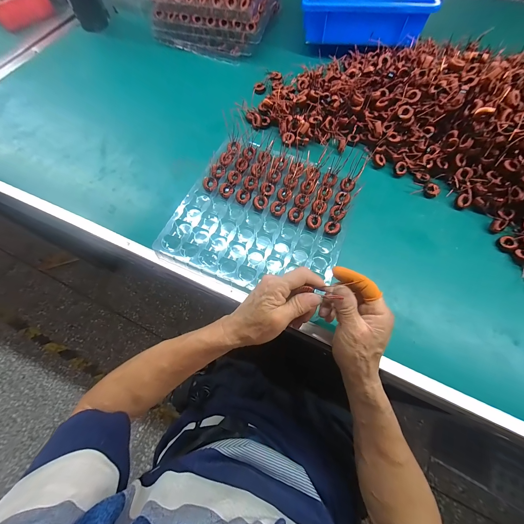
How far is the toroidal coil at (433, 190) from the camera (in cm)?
45.7
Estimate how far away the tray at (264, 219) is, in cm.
42.1
